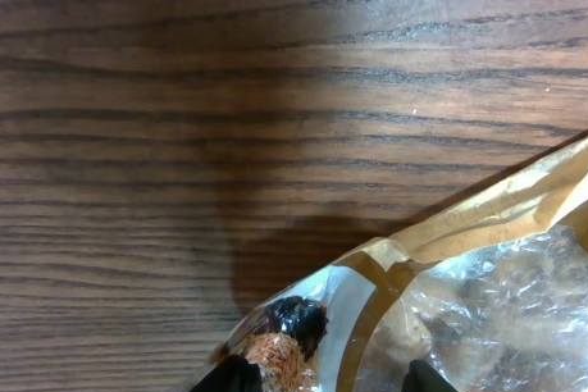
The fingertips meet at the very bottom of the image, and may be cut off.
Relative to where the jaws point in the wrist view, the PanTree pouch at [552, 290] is 1.3 centimetres up.
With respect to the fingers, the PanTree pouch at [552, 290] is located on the right.
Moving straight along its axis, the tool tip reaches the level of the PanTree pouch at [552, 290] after 1.7 centimetres.
